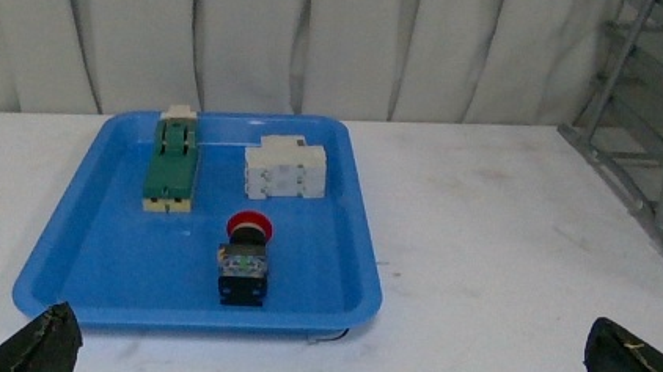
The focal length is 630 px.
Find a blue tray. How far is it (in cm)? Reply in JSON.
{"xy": [110, 250], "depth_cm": 53.8}
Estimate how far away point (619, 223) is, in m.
0.589
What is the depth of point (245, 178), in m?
0.599
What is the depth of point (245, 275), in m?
0.464
